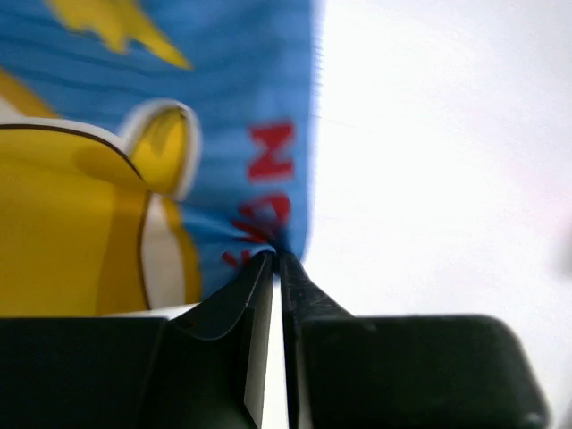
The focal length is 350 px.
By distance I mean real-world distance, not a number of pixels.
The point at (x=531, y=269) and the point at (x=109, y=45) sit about 38.4 cm from each other.
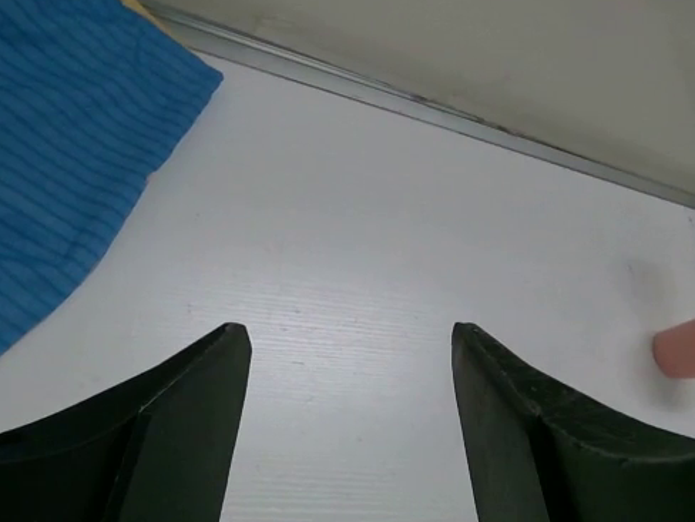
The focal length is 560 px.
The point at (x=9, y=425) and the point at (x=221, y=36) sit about 36.5 cm from each other.
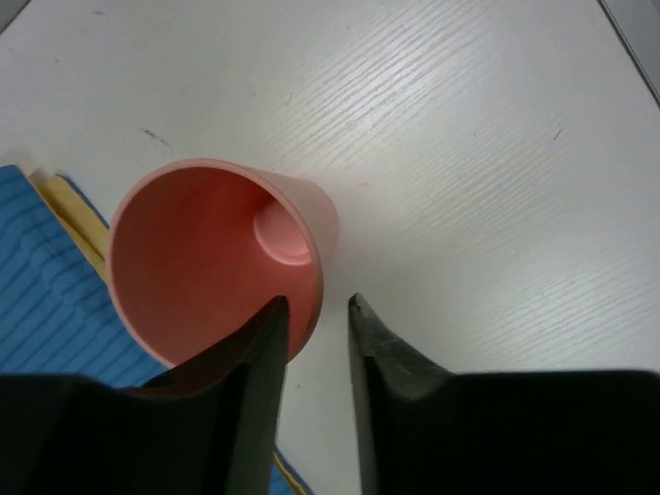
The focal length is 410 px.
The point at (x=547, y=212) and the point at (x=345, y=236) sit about 12.6 cm from each other.
